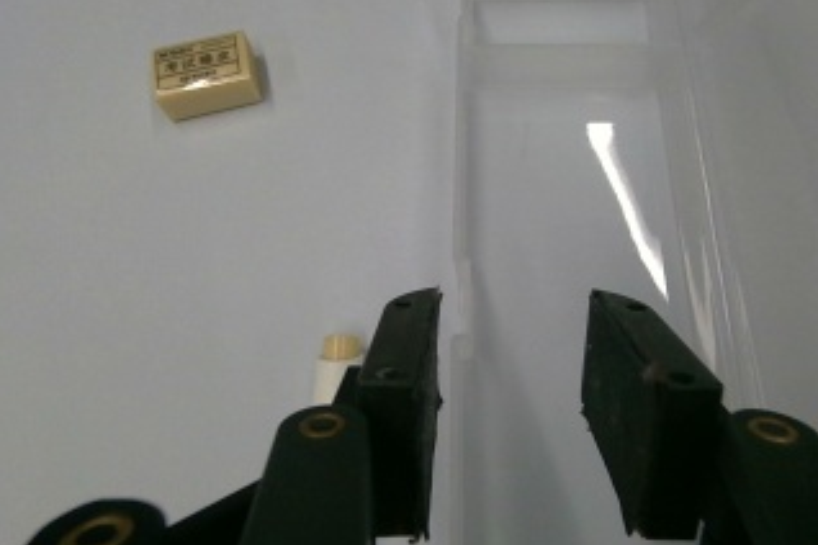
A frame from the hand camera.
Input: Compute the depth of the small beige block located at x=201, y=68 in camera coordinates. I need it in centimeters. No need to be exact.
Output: 19
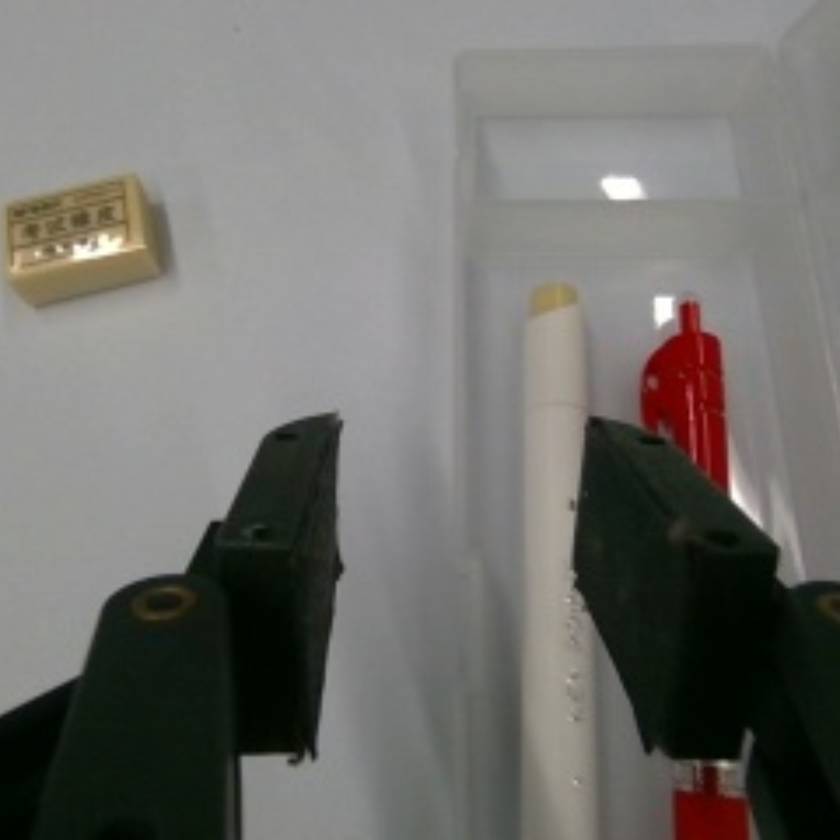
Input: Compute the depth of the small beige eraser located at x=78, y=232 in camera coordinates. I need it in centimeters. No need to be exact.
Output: 17
